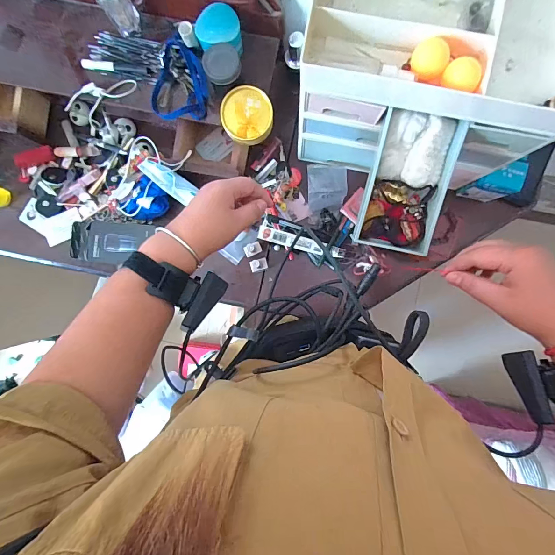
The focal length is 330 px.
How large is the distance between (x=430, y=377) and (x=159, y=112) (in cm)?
121.4

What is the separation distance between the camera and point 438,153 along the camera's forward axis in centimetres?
42.4

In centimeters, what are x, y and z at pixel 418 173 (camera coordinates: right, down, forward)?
(18.3, -13.5, 42.8)

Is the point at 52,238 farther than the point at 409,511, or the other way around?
the point at 52,238

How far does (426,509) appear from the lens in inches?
6.11

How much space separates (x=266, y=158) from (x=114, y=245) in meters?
0.342

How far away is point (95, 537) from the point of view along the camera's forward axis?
0.142 meters

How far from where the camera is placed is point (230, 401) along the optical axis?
0.223 meters

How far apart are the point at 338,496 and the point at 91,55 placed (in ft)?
2.364

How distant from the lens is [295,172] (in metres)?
0.656

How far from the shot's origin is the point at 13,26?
0.572m

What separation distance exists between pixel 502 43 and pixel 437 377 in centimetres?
111.1

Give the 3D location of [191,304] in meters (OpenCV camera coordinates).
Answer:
(-0.095, 0.030, 0.365)

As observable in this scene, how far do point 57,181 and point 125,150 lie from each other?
0.514 ft

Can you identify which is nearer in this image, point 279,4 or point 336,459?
point 336,459

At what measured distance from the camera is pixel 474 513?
160mm

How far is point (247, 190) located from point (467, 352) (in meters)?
1.106

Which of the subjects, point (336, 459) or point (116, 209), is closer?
point (336, 459)

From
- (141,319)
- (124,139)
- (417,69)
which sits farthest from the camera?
(124,139)

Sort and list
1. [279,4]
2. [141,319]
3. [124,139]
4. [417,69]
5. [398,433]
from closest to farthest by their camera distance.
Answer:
[398,433], [141,319], [417,69], [279,4], [124,139]

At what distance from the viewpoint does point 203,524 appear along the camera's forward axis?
0.138 metres

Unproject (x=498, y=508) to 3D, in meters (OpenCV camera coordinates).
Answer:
(0.112, 0.116, 0.167)

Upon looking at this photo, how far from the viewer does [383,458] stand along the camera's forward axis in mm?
174
